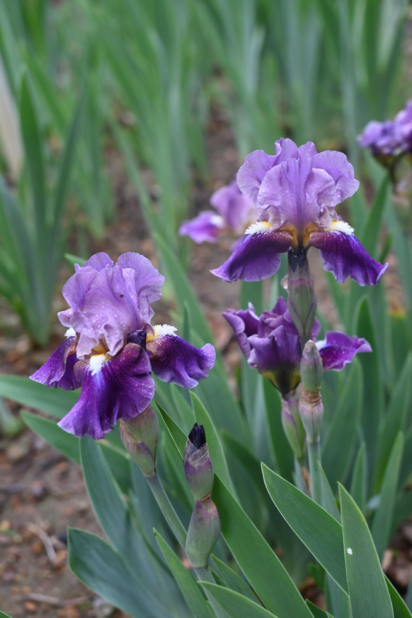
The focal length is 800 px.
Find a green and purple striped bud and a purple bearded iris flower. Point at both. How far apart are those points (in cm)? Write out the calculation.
Green and purple striped bud: pixel (202, 498), depth ≈ 45.7 cm
Purple bearded iris flower: pixel (117, 345), depth ≈ 43.2 cm
Gap in the image plane ≈ 10.0 cm
Depth gap = 45.7 - 43.2 = 2.5 cm
Straight-line distance = √(gap in the image plane² + depth gap²) = √(10.0² + 2.5²) = 10.3 cm
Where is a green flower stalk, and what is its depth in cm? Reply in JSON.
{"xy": [312, 410], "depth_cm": 47.8}
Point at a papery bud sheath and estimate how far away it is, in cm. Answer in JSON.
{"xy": [198, 463], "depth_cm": 44.4}
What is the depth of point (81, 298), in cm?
43.6
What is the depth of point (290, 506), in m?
0.472
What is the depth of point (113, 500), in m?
0.567
